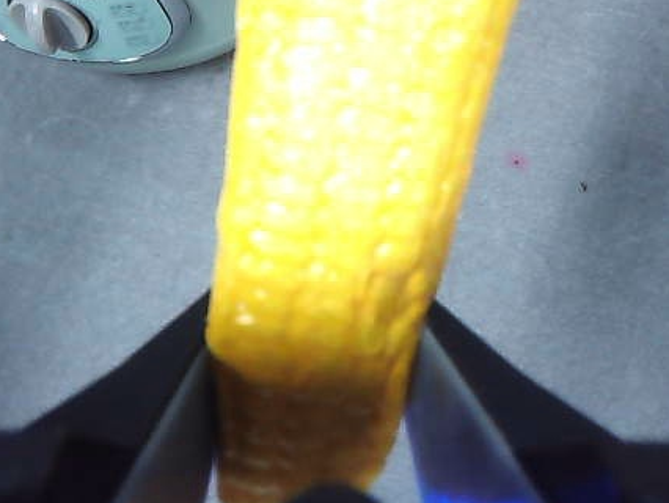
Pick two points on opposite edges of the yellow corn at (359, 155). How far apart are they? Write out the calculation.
Actual size ≈ 3.3 cm
Opposite edges: (229, 144), (471, 166)
Size in the image = √((471 - 229)² + (166 - 144)²) = 243 px
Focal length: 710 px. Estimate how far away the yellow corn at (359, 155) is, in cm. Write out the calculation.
Depth = focal length × actual size / size in the image = 710 × 3.3 / 243 = 9.6 cm
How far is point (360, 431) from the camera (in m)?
0.092
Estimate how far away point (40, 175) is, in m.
0.410
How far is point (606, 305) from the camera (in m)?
0.355
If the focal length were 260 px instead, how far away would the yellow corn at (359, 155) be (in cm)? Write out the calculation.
Depth = focal length × actual size / size in the image = 260 × 3.3 / 243 = 3.5 cm
